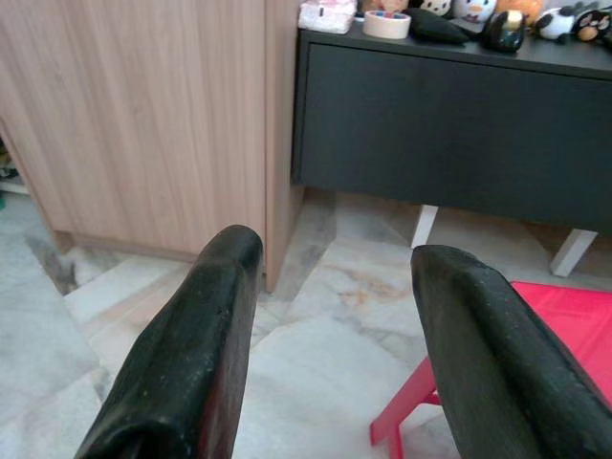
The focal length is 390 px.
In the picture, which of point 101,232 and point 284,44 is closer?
point 284,44

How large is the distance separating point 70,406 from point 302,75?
0.787 m

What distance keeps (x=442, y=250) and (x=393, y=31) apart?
78.4 centimetres

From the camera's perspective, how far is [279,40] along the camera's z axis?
25.38 inches

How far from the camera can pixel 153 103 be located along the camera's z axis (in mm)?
708

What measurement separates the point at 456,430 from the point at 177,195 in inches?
32.41

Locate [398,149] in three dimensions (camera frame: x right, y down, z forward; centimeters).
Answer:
(19.8, -17.5, 86.2)

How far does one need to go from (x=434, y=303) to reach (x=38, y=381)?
0.917 m

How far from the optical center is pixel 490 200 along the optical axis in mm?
896

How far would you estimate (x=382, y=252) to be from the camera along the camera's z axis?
1.109 m

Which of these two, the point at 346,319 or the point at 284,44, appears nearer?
the point at 284,44

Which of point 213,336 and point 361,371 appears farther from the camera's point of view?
point 361,371

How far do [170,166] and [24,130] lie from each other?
0.316m

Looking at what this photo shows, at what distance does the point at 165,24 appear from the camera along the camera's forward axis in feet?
2.024

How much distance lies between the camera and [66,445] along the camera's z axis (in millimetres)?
673

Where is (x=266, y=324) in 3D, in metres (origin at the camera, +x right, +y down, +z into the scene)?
(-0.100, 0.222, 0.893)

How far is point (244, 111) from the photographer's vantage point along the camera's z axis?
68.6 cm

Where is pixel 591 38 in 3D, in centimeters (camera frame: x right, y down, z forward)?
(66.3, -44.6, 90.7)

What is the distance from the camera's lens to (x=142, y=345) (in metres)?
0.061

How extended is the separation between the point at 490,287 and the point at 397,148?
2.716ft

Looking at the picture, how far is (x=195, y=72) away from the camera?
2.156ft

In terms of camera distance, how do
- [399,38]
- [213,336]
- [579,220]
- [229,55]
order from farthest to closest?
[579,220] > [399,38] > [229,55] > [213,336]

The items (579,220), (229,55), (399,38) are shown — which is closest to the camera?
(229,55)
